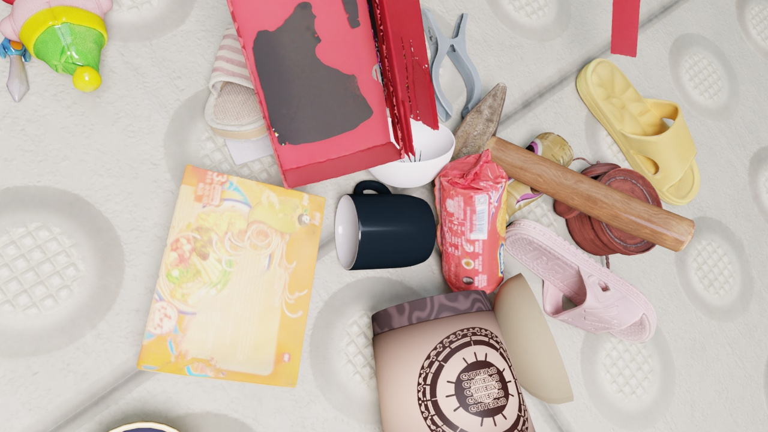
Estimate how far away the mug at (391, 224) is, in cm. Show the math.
Edges: (334, 224), (436, 224)
Physical size across the line of sight ~ 11.7 cm
Size in pixels = 436 - 334 = 102 px
Focal length ~ 550 px
Depth = focal length * physical size / size in pixels = 550 * 11.7 / 102 = 63.1 cm
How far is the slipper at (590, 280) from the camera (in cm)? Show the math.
Edges: (505, 234), (651, 337)
Physical size across the line of sight ~ 22.6 cm
Size in pixels = sqrt((651 - 505)**2 + (337 - 234)**2) = 179 px
Depth = focal length * physical size / size in pixels = 550 * 22.6 / 179 = 69.4 cm
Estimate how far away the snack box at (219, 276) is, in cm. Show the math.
Edges: (261, 183), (214, 378)
Physical size across the line of sight ~ 20.3 cm
Size in pixels = sqrt((261 - 214)**2 + (378 - 183)**2) = 201 px
Depth = focal length * physical size / size in pixels = 550 * 20.3 / 201 = 55.5 cm
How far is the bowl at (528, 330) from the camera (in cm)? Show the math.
Edges: (510, 277), (555, 404)
Physical size across the line of sight ~ 15.6 cm
Size in pixels = sqrt((555 - 510)**2 + (404 - 277)**2) = 135 px
Depth = focal length * physical size / size in pixels = 550 * 15.6 / 135 = 63.6 cm
